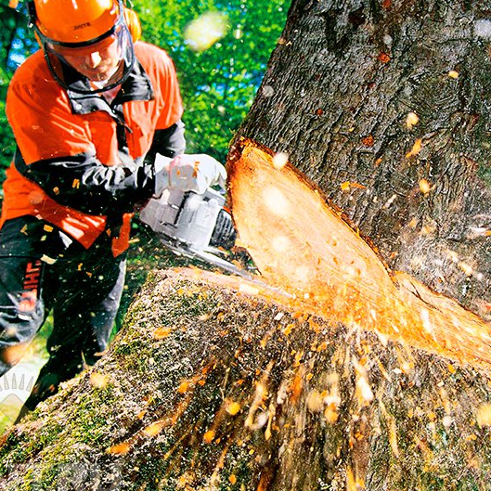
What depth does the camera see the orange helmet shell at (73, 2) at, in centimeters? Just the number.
137
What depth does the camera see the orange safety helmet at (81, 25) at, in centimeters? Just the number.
138
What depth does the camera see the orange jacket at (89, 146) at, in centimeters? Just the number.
144
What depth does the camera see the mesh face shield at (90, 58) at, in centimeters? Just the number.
142
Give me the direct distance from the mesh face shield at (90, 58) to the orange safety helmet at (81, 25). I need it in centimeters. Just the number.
8
